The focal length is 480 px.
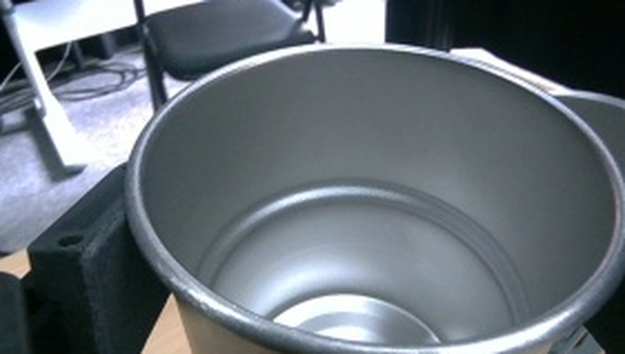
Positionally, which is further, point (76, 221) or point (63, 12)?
point (63, 12)

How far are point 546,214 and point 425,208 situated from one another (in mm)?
33

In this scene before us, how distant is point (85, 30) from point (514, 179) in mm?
1840

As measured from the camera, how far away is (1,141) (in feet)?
5.30

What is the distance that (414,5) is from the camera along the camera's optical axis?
150.8 cm

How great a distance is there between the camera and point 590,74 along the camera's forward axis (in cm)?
134.5

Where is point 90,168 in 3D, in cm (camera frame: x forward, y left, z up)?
(147.7, 68.0, 2.8)

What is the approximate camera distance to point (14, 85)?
5.964 ft

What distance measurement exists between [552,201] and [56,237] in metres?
0.08

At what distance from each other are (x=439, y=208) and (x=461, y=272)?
0.02 meters

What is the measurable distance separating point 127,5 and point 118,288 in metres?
1.86

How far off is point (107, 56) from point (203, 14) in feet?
3.08

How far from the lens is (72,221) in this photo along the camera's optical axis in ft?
0.23

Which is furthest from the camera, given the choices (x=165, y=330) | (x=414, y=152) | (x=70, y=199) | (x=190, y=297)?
(x=70, y=199)

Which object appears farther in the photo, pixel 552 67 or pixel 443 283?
pixel 552 67

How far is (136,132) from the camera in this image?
1616 mm

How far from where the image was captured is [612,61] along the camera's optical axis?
4.196ft

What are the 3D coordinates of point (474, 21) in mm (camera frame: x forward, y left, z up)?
(1560, -531, 510)

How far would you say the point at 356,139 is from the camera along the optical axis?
0.11m

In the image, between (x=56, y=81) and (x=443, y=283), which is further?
(x=56, y=81)

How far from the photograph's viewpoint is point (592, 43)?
1310mm

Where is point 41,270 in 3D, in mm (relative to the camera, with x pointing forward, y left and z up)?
(66, 37, -13)

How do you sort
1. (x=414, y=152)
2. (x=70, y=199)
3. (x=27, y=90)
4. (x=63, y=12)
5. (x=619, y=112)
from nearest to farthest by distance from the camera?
(x=414, y=152) < (x=619, y=112) < (x=70, y=199) < (x=63, y=12) < (x=27, y=90)
